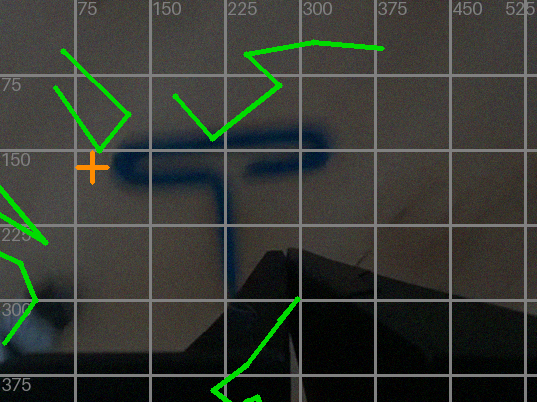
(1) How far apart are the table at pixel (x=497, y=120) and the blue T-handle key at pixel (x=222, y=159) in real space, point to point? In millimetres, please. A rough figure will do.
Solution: About 106 mm.
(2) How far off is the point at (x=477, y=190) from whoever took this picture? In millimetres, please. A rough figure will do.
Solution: 158 mm or so.
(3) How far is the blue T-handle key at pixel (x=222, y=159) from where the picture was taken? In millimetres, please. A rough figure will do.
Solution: 150 mm from the camera.
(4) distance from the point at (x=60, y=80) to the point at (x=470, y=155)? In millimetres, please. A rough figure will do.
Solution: Close to 156 mm.
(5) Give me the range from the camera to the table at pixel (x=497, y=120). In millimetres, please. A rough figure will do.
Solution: 159 mm or so.
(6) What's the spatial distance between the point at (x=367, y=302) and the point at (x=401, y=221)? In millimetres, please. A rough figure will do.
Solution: I'd say 97 mm.
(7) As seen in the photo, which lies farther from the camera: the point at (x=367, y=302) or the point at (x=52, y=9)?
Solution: It would be the point at (x=52, y=9).
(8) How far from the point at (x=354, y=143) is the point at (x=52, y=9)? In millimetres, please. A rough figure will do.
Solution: Roughly 122 mm.
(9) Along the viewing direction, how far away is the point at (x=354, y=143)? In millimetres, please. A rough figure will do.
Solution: Depth: 154 mm.
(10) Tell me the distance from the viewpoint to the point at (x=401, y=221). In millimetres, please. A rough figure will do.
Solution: 155 mm.
